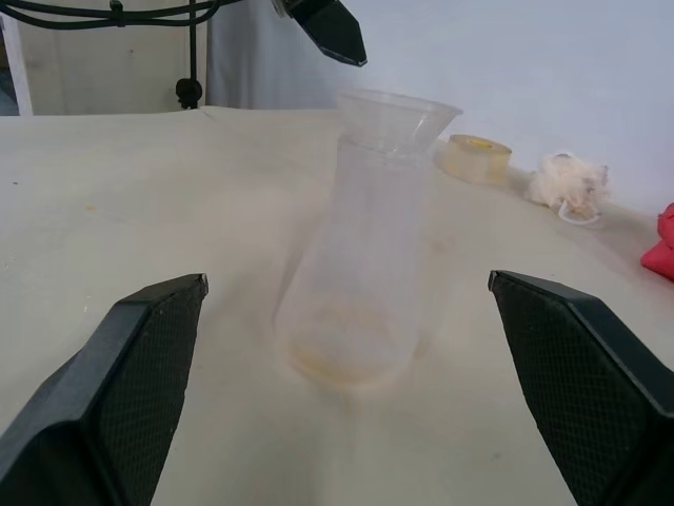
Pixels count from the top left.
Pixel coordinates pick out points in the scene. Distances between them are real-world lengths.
how far apart the point at column 550, row 408 and the point at column 546, row 316
1.7 centimeters
how far away is the point at column 162, row 425 from the point at column 153, row 312
2.0 centimeters
How far does the camera sit from the point at column 592, row 489?
6.5 centimeters
How far is the point at column 162, row 425 from me, looking through this camera?
7.2 centimeters
